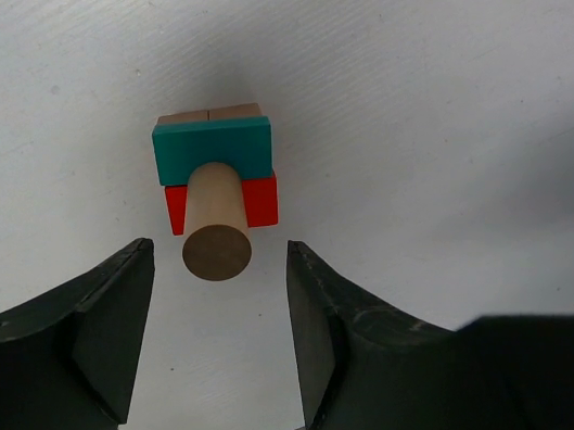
[request] How far in front of the tool tip does the teal block at (238, 142) sit along the tool axis, ignoring sideways offset (cm)?
[reply] 5 centimetres
[request] Work out how far the short tan cylinder at (216, 252) is from the camera's viewpoint. I need it in cm.
[reply] 15 centimetres
